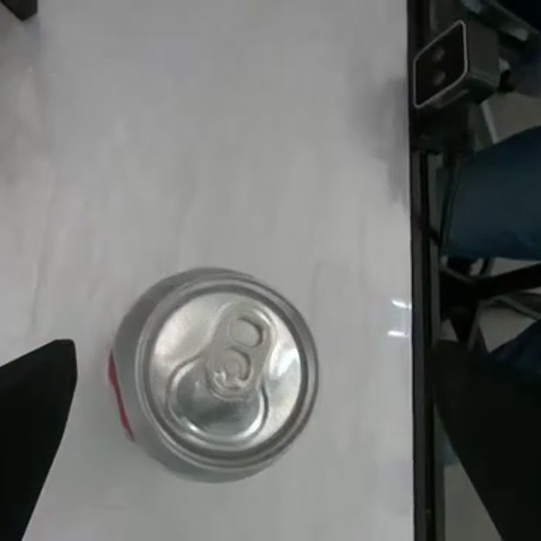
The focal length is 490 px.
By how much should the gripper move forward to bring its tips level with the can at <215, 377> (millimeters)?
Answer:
16 mm
